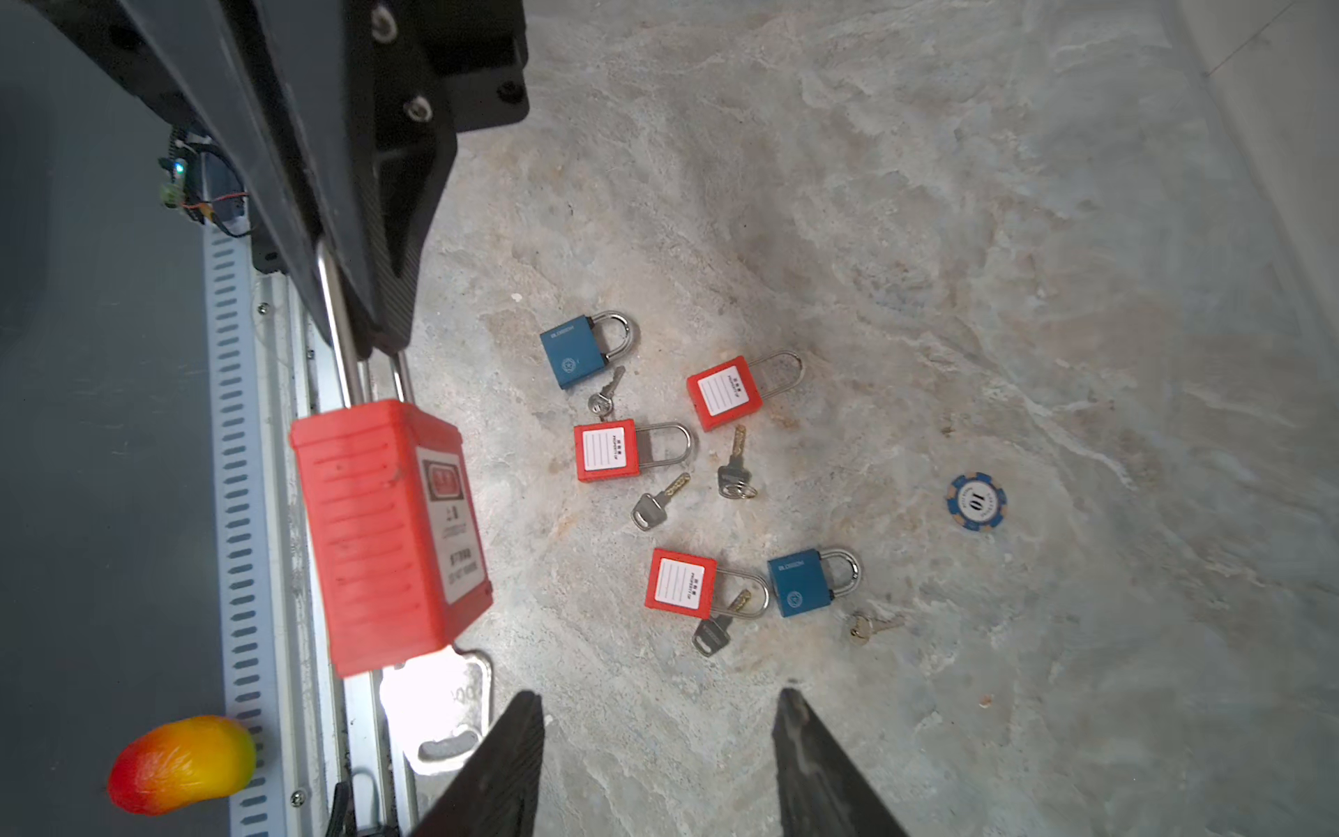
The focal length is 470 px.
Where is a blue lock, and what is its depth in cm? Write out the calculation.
Pixel: (797, 570)
Edges: (775, 589), (859, 565)
Size in the image = sqrt((859 - 775)**2 + (589 - 565)**2) = 87 px
True size ~ 6.5 cm
Depth = focal length * true size / size in the image = 470 * 6.5 / 87 = 35.1 cm
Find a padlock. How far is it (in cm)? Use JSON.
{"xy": [397, 550], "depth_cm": 8.6}
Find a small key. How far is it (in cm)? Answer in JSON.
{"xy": [648, 513], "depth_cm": 35.5}
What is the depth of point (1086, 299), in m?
0.362
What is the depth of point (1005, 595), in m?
0.333
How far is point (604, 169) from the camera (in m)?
0.403
